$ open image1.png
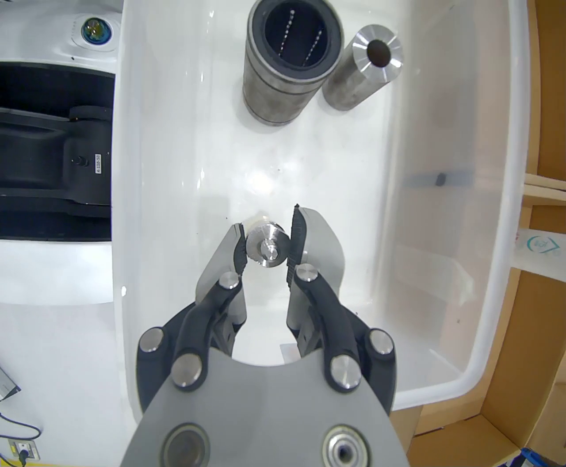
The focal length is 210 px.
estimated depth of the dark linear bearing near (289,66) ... 10 cm
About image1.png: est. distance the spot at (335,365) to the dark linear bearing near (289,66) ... 13 cm
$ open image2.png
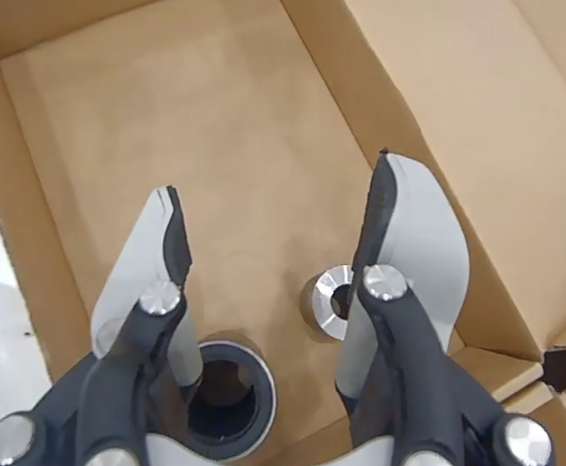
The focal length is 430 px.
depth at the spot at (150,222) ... 11 cm
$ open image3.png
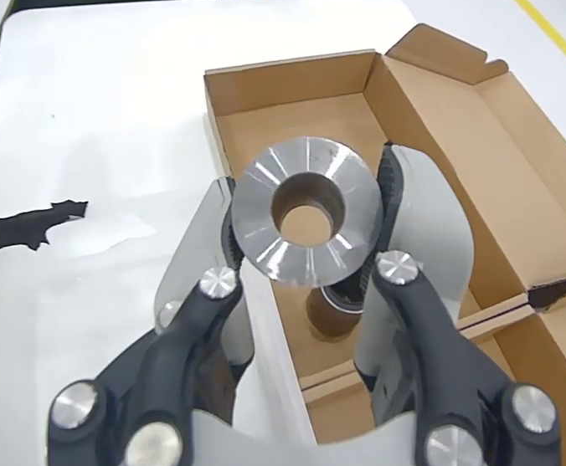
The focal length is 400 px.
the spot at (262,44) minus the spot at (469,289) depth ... 14 cm
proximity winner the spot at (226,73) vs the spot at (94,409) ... the spot at (94,409)
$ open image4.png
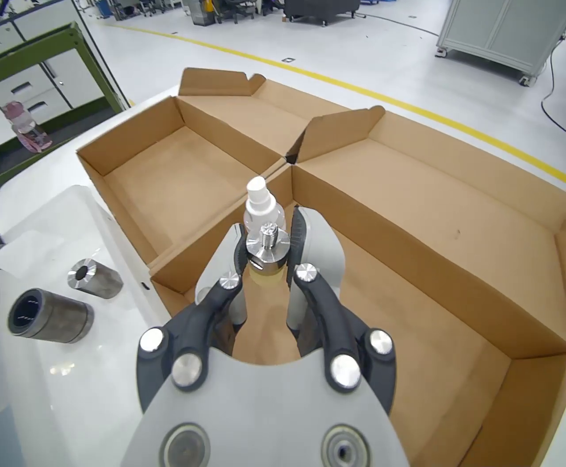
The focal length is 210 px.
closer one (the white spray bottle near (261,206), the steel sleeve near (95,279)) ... the white spray bottle
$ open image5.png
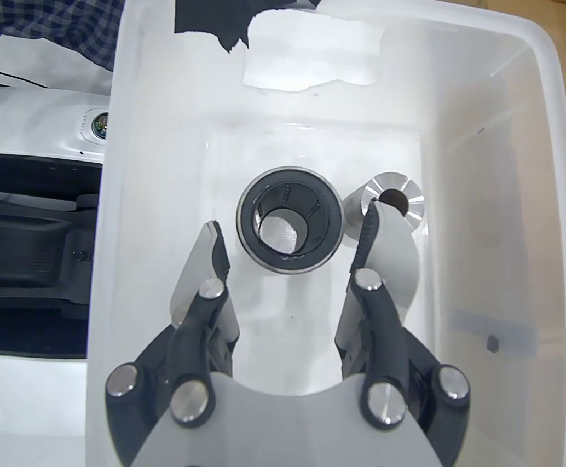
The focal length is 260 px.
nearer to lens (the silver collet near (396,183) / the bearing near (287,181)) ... the bearing
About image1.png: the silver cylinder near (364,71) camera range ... 13 cm
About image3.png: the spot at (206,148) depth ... 45 cm
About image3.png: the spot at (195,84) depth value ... 49 cm
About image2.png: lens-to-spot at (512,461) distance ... 7 cm
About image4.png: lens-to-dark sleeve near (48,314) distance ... 21 cm
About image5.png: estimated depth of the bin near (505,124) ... 13 cm
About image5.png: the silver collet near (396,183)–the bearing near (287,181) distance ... 7 cm
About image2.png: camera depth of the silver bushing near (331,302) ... 22 cm
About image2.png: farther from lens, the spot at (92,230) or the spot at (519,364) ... the spot at (92,230)
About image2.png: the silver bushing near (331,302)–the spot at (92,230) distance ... 15 cm
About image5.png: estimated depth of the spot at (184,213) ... 19 cm
